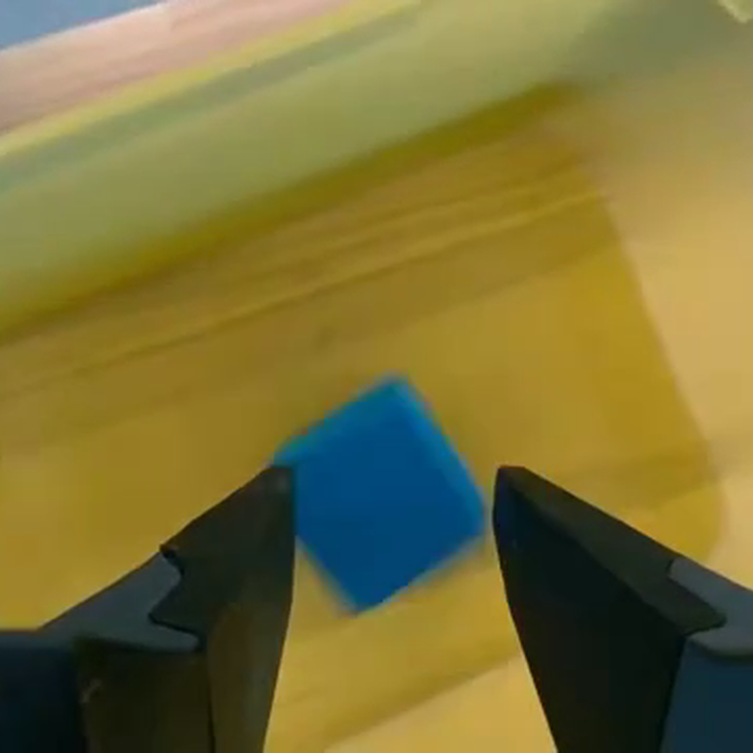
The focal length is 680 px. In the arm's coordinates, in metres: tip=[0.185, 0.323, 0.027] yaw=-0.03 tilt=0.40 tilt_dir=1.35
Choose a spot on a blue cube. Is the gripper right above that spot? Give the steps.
Blue cube: at (381, 496)
Spot straight below the gripper: (404, 498)
Offset right in the picture ≈ -0.004 m
Offset up in the picture ≈ 0.000 m
Picture right, in the arm's axes = (cos(yaw), sin(yaw)) = (cos(-0.03), sin(-0.03)) = (1.000, -0.030)
Picture up, in the arm's axes = (-sin(yaw), cos(yaw)) = (0.030, 1.000)
Move = offset right * picture right + offset up * picture up = -0.004 * (1.000, -0.030) + 0.000 * (0.030, 1.000) = (-0.004, 0.000) m
Goal = tip + move = (0.185, 0.323) + (-0.004, 0.000) = (0.181, 0.323) m
Distance to move = sqrt((-0.004)^2 + 0.000^2) = 0.004 m
Lined up (within 0.02 m)? 0.004 < 0.02, so yes
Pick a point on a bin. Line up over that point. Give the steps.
Bin: at (718, 252)
Spot straight below the gripper: (404, 498)
Offset right in the picture ≈ 0.079 m
Offset up in the picture ≈ 0.050 m
Picture right, in the arm's axes = (cos(yaw), sin(yaw)) = (cos(-0.03), sin(-0.03)) = (1.000, -0.030)
Picture up, in the arm's axes = (-sin(yaw), cos(yaw)) = (0.030, 1.000)
Move = offset right * picture right + offset up * picture up = 0.079 * (1.000, -0.030) + 0.050 * (0.030, 1.000) = (0.081, 0.048) m
Goal = tip + move = (0.185, 0.323) + (0.081, 0.048) = (0.266, 0.371) m
Distance to move = sqrt(0.081^2 + 0.048^2) = 0.094 m
Already lined up (within 0.02 m)? 0.094 >= 0.02, so no
